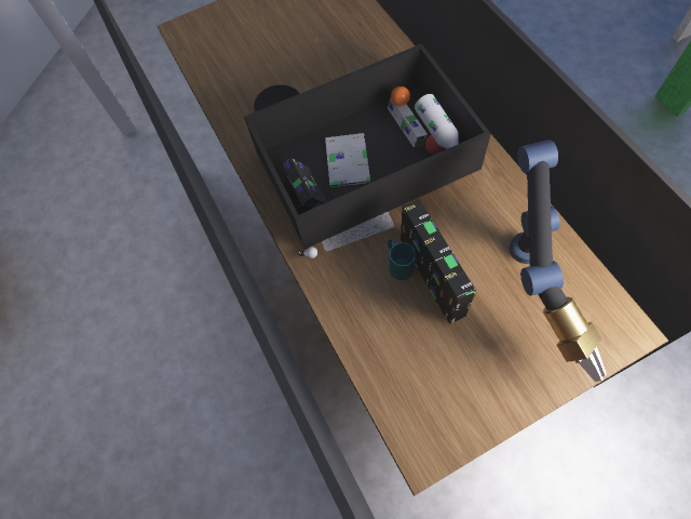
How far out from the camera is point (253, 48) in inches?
75.52

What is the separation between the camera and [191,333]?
2.361 meters

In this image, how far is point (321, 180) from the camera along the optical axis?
64.85 inches

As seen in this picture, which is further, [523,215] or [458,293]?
[523,215]

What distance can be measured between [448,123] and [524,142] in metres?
0.365

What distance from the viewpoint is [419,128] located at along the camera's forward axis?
1.649 metres

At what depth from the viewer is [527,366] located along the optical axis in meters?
1.359

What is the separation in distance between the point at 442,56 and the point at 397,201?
0.759 metres

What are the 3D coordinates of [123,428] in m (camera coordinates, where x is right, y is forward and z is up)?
(-0.931, 2.202, -0.709)

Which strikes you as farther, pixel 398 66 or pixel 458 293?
pixel 398 66

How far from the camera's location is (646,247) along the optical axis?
1.457m

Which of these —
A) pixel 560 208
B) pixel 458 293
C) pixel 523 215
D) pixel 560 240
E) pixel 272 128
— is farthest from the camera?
pixel 560 208

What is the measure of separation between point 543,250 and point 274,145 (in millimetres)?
921

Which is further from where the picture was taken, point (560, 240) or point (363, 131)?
point (363, 131)

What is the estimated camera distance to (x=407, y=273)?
4.745ft

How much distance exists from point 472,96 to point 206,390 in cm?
160.1

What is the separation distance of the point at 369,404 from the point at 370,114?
3.098ft

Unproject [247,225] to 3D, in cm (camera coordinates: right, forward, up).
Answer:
(-48.1, 258.1, 16.7)

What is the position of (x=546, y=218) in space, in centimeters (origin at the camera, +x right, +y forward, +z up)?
(46.7, 121.6, 9.4)

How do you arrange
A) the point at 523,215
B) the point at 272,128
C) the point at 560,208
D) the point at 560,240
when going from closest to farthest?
the point at 523,215
the point at 560,240
the point at 272,128
the point at 560,208

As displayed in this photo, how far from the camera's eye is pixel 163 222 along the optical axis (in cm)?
262.4

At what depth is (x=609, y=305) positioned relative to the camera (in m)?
1.412

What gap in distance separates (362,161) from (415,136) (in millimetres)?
181
